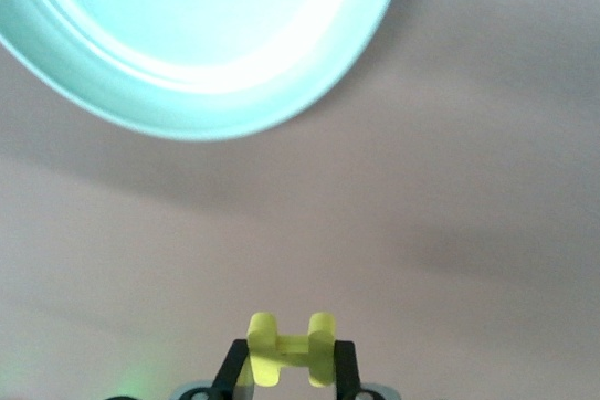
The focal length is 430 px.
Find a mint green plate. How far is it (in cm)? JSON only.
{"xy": [183, 45], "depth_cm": 21.0}
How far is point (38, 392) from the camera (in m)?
0.426
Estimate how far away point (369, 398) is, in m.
0.118
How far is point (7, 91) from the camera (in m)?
0.244
